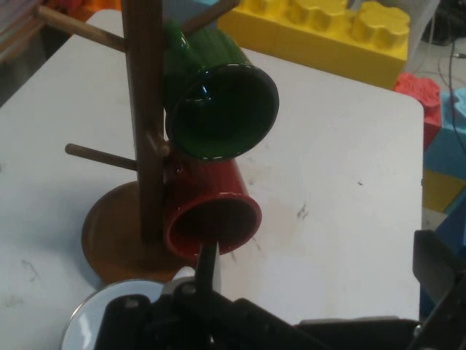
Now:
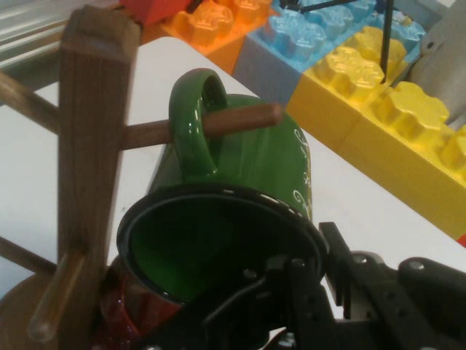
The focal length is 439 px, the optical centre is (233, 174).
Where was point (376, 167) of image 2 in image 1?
[305, 64]
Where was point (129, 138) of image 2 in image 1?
[166, 37]
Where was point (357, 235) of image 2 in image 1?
[307, 106]
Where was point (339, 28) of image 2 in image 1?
out of view
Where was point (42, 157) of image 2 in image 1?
[56, 130]
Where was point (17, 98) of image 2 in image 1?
[103, 33]
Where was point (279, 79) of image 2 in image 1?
hidden
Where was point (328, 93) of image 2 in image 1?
[246, 16]
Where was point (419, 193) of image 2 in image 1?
[346, 71]
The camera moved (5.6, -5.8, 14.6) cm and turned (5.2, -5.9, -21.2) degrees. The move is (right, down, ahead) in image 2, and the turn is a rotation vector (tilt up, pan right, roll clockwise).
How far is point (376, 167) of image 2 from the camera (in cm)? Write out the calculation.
In image 1: (305, 64)
Lens distortion: small
Without the rotation = (305, 64) rotated by (-5.2, 5.9, 21.2) degrees = (378, 144)
Parallax in y = 144 - 167 = -23 px
Pixels from centre = 144 - 174 = -30 px
Depth = (focal length * move down - pixels from centre * move ahead) / parallax = (439 * (-5.8) - (-30) * 14.6) / (-23) = (-2546.2 - (-438)) / (-23) = -2108.2 / (-23) = 91.7 cm
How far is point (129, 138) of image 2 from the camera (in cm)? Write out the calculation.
In image 1: (166, 37)
Lens distortion: small
Without the rotation = (166, 37) rotated by (-5.2, 5.9, 21.2) degrees = (257, 73)
Parallax in x = 257 - 129 = 128 px
Pixels from centre = 257 - 233 = 24 px
Depth = (focal length * move right - pixels from centre * move ahead) / parallax = (439 * 5.6 - 24 * 14.6) / 128 = (2458.4 - 350.4) / 128 = 2108 / 128 = 16.5 cm
